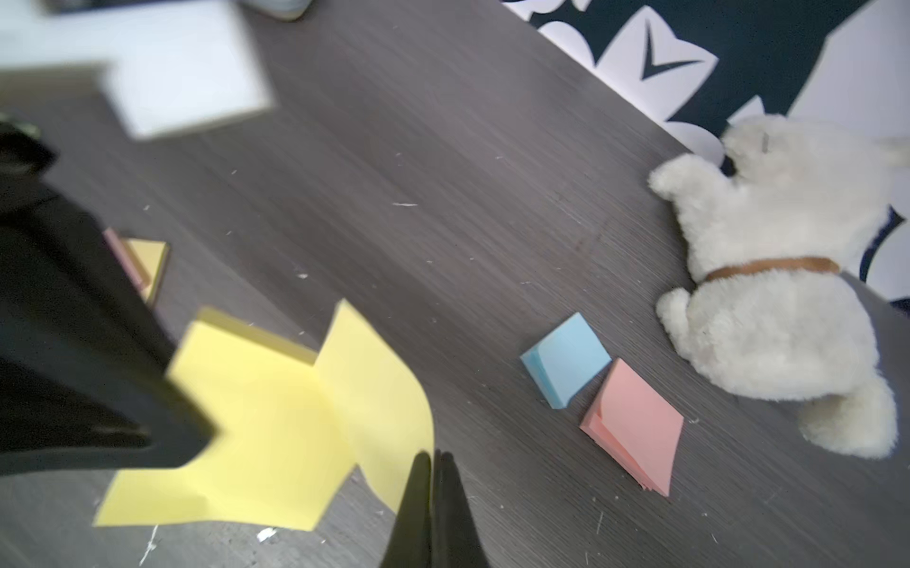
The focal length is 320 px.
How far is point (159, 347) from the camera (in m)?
0.109
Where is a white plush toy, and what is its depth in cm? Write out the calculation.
Position in the image: (769, 328)
Edge pixels: (768, 399), (782, 117)
Apparent span = √((782 − 768)² + (399 − 117)²) = 282 px
Physical span ≈ 22.7 cm
Depth = focal length × physical span / apparent span = 320 × 22.7 / 282 = 25.8 cm
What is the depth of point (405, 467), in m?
0.096
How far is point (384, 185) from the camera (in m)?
0.318
